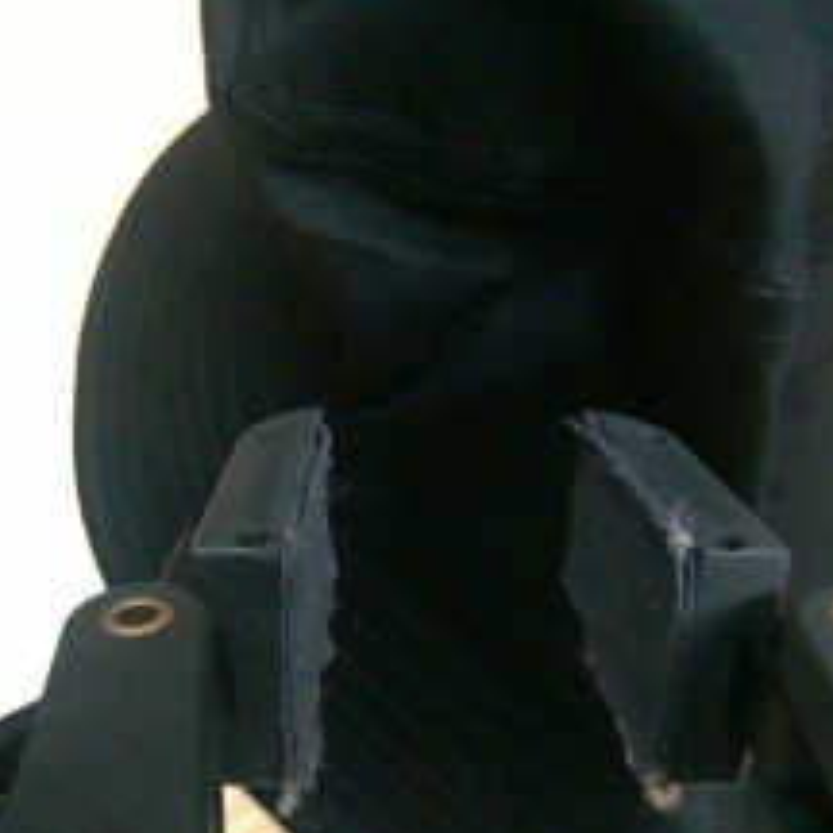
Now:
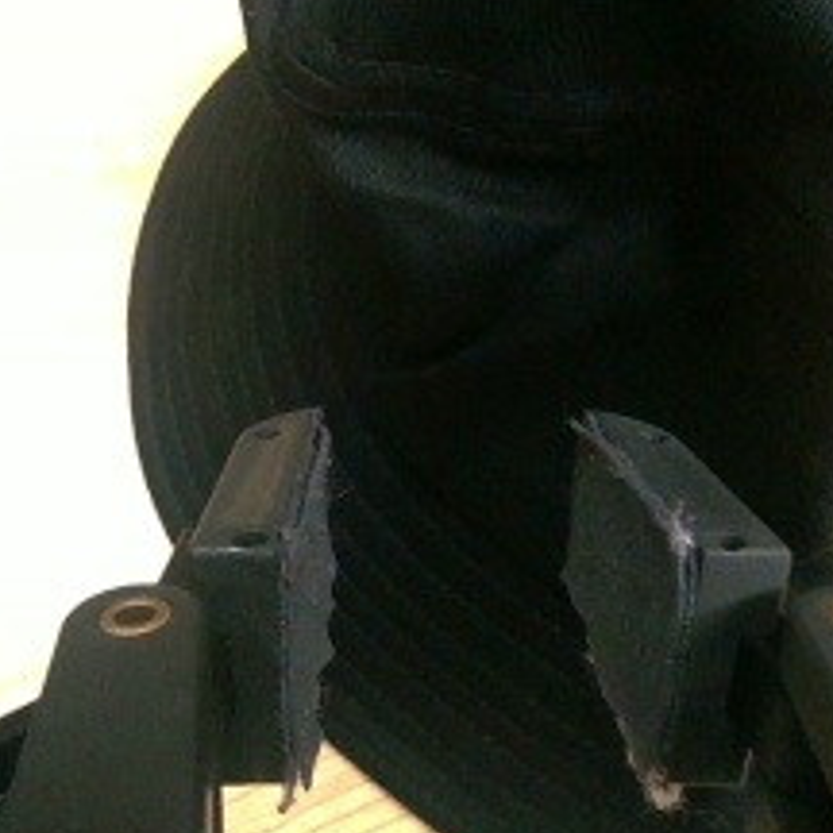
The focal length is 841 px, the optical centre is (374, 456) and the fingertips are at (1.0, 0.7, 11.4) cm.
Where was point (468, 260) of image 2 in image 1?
[411, 305]
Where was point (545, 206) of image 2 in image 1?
[484, 256]
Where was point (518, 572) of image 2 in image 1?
[447, 624]
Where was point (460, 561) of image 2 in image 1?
[393, 610]
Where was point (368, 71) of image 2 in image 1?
[317, 115]
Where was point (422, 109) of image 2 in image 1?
[368, 155]
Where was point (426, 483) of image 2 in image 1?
[363, 531]
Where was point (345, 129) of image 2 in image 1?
[295, 170]
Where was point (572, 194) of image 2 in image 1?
[510, 247]
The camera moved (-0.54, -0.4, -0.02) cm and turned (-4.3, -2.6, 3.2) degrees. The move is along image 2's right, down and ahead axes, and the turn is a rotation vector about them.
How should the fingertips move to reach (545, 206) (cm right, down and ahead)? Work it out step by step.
Same point in image 1: (484, 256)
Lens distortion: small
Corrected for the turn = (484, 256) rotated by (4.3, 2.6, -3.2) degrees = (512, 179)
Shift in x = 512 − 545 = -33 px
Pixels from centre = 512 − 374 = 138 px
Depth = (focal length × move right − pixels from centre × move ahead) ÷ shift = (841 × (-0.54) − 138 × (-0.02)) ÷ (-33) = (-454.14 − (-2.76)) ÷ (-33) = -451.38 ÷ (-33) = 13.7 cm
Right of the camera = (x − centre x) × depth ÷ focal length = (545 − 374) × 13.7 ÷ 841 = 2.8 cm
Down from the camera = (y − centre y) × depth ÷ focal length = (206 − 456) × 13.7 ÷ 841 = -4.1 cm
Offset = (right, down, depth) − fingertips = (2.8, -4.1, 13.7) − (1.0, 0.7, 11.4) = (1.8, -4.8, 2.3) cm
Between the fingers? no
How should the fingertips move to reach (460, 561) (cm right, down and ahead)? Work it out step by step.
Same point in image 1: (393, 610)
Lens distortion: small
Corrected for the turn = (393, 610) rotated by (4.3, 2.6, -3.2) degrees = (438, 543)
Shift in x = 438 − 460 = -22 px
Pixels from centre = 438 − 374 = 64 px
Depth = (focal length × move right − pixels from centre × move ahead) ÷ shift = (841 × (-0.54) − 64 × (-0.02)) ÷ (-22) = (-454.14 − (-1.28)) ÷ (-22) = -452.86 ÷ (-22) = 20.6 cm
Right of the camera = (x − centre x) × depth ÷ focal length = (460 − 374) × 20.6 ÷ 841 = 2.1 cm
Down from the camera = (y − centre y) × depth ÷ focal length = (561 − 456) × 20.6 ÷ 841 = 2.6 cm
Offset = (right, down, depth) − fingertips = (2.1, 2.6, 20.6) − (1.0, 0.7, 11.4) = (1.1, 1.9, 9.2) cm
Between the fingers? no
